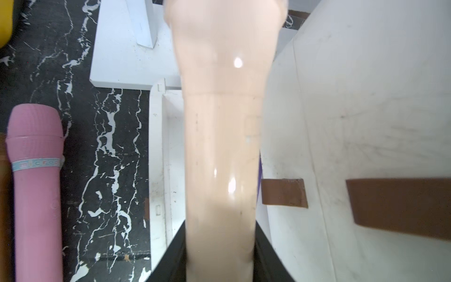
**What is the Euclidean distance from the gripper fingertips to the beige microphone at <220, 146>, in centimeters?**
5.8

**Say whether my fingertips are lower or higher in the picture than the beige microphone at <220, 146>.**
lower

